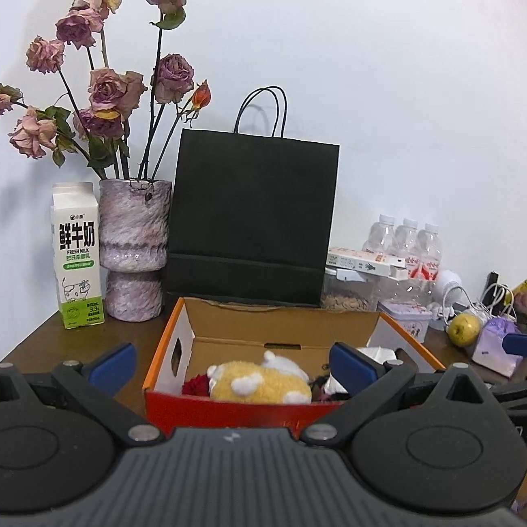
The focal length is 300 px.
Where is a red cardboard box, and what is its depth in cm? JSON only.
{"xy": [204, 333], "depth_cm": 46.2}
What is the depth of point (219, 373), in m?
0.28
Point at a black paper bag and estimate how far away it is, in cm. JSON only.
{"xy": [253, 202], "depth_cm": 46.0}
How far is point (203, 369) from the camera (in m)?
0.39
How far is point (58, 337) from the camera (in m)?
0.41
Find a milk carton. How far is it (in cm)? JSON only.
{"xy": [76, 223], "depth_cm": 41.5}
